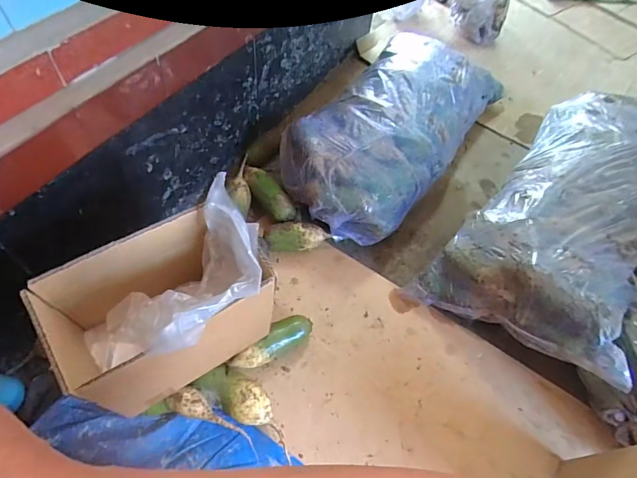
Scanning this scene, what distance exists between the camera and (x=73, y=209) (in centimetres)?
66.7

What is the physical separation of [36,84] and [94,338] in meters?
0.357

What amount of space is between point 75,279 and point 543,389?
2.601ft

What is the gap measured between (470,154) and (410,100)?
0.809 ft

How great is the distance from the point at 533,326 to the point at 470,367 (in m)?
0.153

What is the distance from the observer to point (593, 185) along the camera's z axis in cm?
71.8

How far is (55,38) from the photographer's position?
512 mm

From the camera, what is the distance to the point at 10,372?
72.0cm

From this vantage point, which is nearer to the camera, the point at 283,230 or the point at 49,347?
the point at 49,347

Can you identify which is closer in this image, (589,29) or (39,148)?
(39,148)

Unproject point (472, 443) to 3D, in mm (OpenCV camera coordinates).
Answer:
(267, 356, 712)

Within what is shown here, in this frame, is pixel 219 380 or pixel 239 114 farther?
pixel 239 114

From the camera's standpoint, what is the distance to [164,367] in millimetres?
576

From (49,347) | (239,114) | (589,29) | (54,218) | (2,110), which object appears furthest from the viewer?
(589,29)

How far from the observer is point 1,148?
0.492m

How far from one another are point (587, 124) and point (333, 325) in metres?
0.651

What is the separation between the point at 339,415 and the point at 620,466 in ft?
1.348

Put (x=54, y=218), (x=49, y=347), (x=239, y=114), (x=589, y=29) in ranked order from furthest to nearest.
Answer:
(x=589, y=29)
(x=239, y=114)
(x=54, y=218)
(x=49, y=347)

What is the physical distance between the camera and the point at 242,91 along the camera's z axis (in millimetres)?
879

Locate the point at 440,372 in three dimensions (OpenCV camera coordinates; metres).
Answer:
(0.231, 0.252, 0.774)

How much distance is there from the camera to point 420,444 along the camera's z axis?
2.324 feet

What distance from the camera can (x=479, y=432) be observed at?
2.368ft

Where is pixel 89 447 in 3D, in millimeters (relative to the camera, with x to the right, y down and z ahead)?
(-368, 335, 660)
